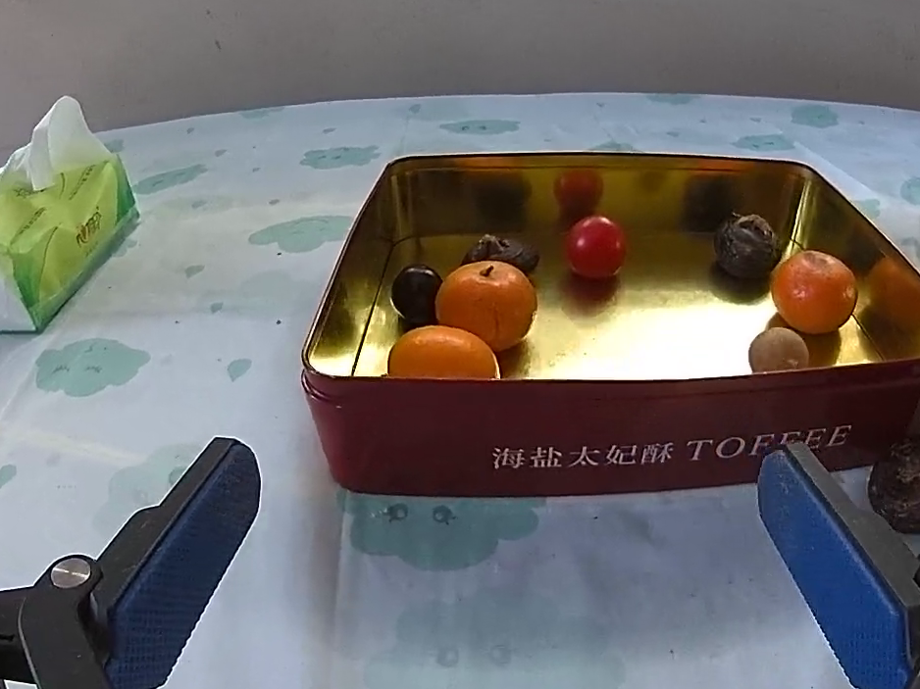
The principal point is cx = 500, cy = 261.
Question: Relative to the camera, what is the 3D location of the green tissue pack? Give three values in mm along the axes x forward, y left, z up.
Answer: (275, 261, 32)

